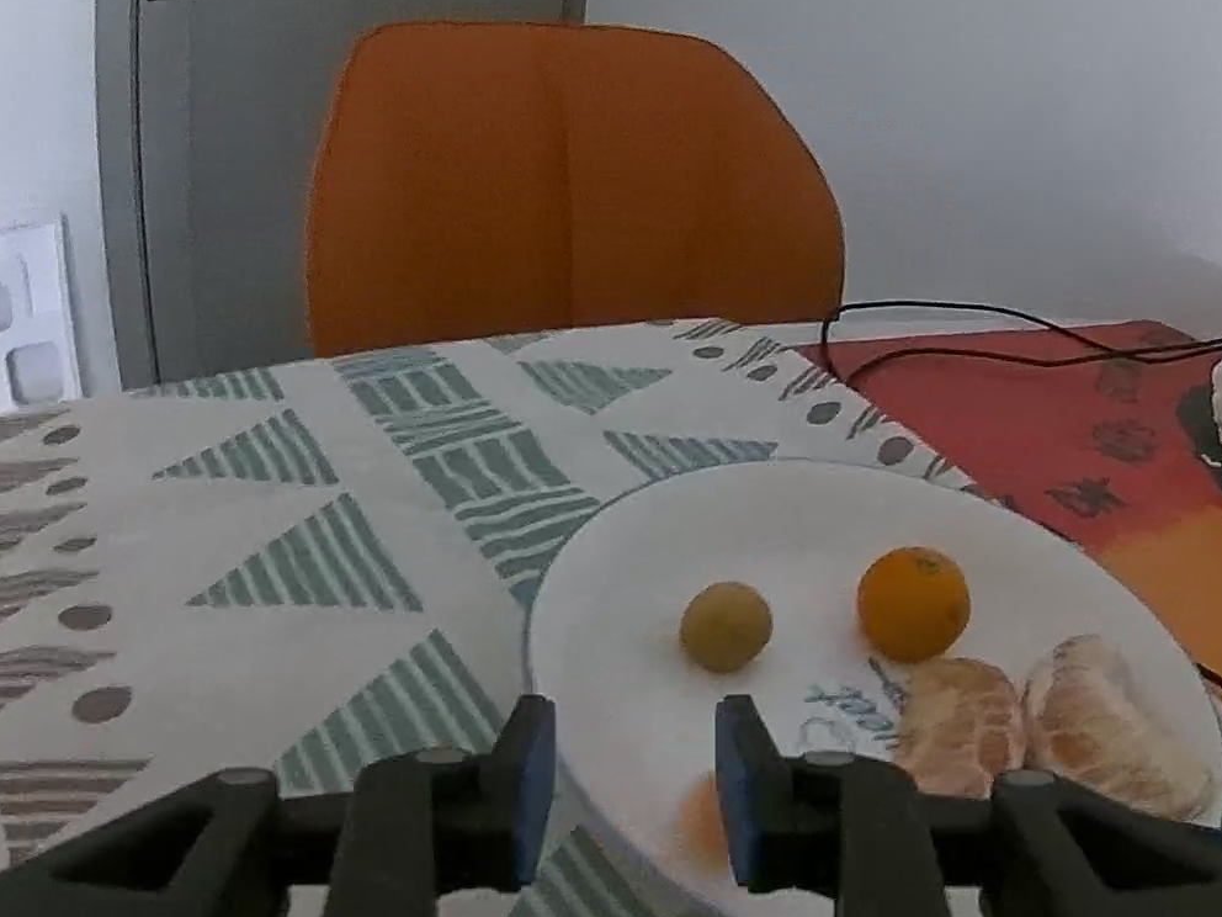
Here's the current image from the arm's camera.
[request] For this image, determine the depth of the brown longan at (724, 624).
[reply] roughly 26.9 cm
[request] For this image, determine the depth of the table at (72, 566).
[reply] roughly 27.9 cm
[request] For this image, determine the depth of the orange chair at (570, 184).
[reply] roughly 73.5 cm
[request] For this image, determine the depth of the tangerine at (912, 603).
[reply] roughly 27.8 cm
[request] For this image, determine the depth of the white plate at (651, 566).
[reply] roughly 28.3 cm
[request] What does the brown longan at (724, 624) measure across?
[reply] roughly 2.9 cm
